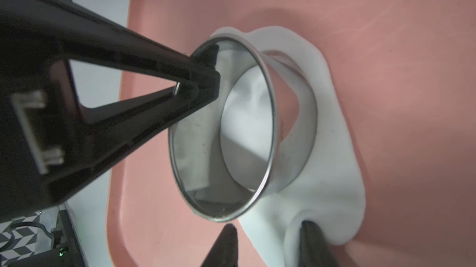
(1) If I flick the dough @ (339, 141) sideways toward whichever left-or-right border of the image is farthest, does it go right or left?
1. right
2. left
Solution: 2. left
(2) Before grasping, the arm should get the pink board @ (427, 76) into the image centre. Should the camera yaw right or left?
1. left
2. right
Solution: 2. right
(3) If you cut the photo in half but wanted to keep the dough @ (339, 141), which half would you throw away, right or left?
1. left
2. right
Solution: 1. left
